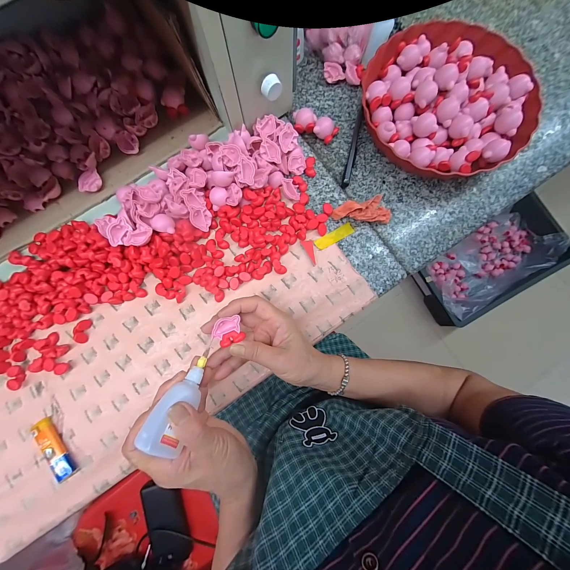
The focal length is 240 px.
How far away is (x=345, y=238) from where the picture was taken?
36.1 centimetres

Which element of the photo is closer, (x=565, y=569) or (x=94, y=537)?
(x=565, y=569)

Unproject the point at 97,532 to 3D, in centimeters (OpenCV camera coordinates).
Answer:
(-41.4, 54.4, 53.5)

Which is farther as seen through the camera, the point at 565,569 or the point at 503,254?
the point at 503,254

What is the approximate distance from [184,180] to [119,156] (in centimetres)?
12.4

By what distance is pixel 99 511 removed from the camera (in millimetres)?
545

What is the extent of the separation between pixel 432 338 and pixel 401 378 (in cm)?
93.9

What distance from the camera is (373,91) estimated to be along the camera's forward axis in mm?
357

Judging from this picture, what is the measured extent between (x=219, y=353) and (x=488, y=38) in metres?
0.61

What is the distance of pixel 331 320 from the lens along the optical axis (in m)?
0.34

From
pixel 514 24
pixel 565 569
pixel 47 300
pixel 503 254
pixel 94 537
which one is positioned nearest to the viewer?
pixel 565 569

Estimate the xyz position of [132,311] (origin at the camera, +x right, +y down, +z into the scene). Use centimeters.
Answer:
(-21.6, 3.7, 34.4)

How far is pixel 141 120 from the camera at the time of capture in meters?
0.36

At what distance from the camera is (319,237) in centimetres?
35.8

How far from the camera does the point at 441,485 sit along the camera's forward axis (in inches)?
7.04

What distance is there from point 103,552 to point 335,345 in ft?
2.22

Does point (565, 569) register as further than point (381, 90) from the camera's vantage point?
No

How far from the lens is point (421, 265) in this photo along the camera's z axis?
1.181ft

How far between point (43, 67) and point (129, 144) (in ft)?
0.57

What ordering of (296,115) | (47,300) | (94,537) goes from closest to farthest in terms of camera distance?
(47,300) < (296,115) < (94,537)

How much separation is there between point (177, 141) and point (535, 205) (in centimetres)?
147.3

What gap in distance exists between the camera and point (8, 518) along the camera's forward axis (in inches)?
12.27

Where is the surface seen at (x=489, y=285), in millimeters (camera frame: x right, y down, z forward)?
(895, 4, 1066)
